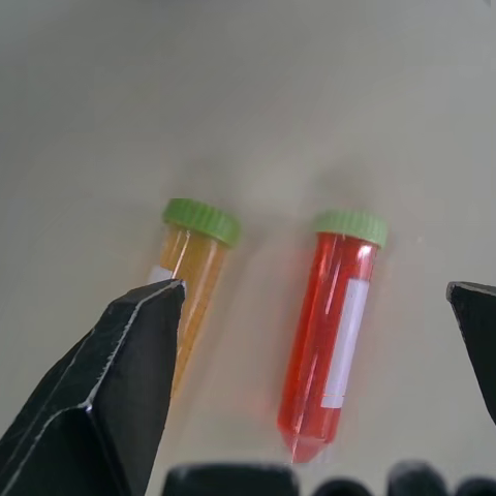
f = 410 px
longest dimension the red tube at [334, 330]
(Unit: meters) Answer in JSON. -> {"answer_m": 0.121}
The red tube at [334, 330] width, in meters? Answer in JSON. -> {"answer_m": 0.028}
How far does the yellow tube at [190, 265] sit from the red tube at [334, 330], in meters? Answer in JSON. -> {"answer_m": 0.071}
